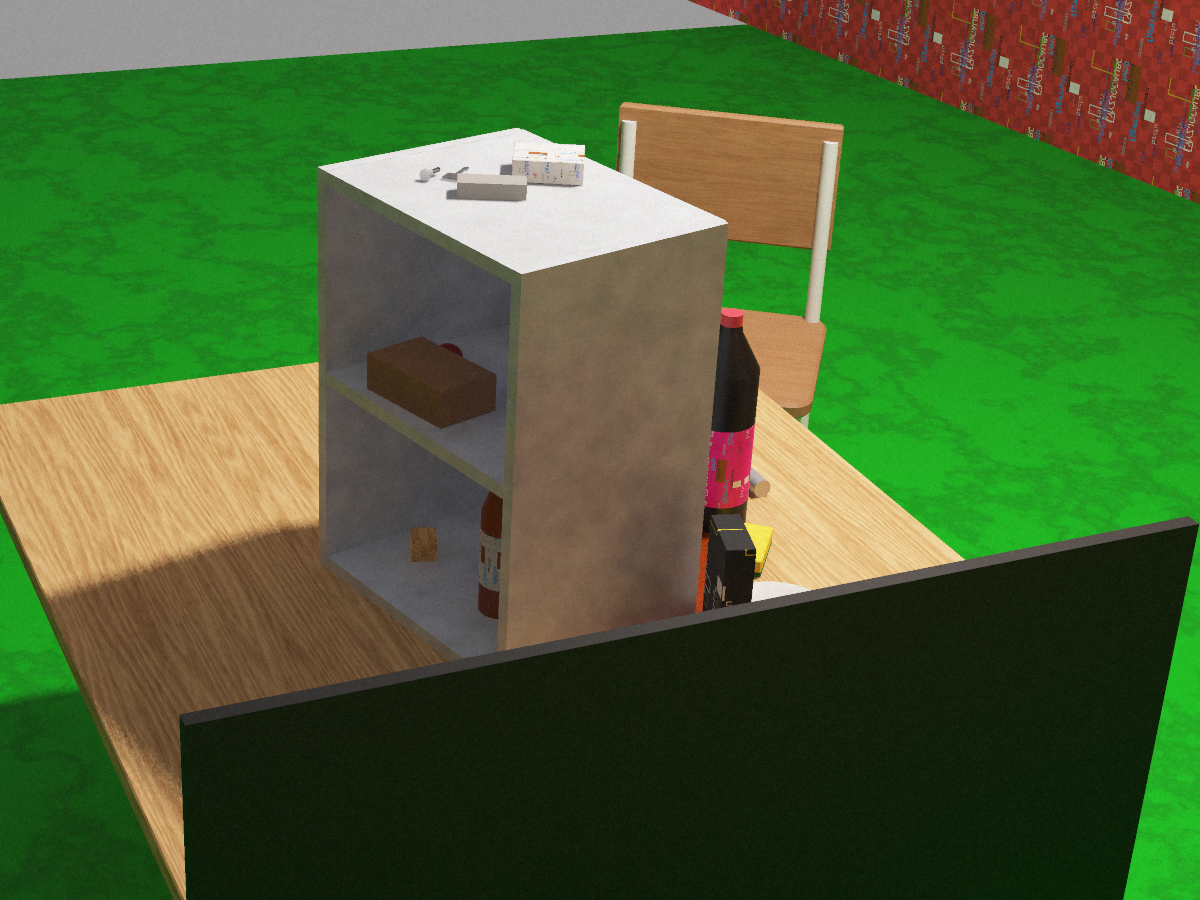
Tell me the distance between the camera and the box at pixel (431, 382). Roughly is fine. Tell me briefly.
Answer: Somewhere near 257 cm.
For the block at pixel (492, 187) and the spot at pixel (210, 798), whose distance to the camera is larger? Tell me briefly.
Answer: The block at pixel (492, 187) lies farther out.
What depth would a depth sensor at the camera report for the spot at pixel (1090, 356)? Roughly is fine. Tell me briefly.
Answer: Around 525 cm.
